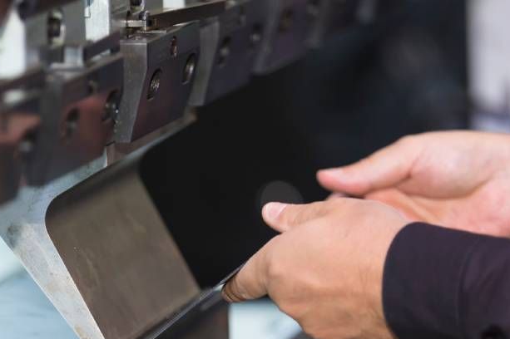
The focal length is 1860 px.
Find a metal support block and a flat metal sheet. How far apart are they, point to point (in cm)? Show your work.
Metal support block: at (101, 255), depth ≈ 127.1 cm
Flat metal sheet: at (28, 327), depth ≈ 125.4 cm
Gap across the image ≈ 6.8 cm
Depth gap = 127.1 - 125.4 = 1.7 cm
Straight-line distance = √(gap across the image² + depth gap²) = √(6.8² + 1.7²) = 7.0 cm
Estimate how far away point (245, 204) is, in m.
1.41
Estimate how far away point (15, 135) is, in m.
1.18
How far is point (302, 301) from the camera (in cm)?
130.2
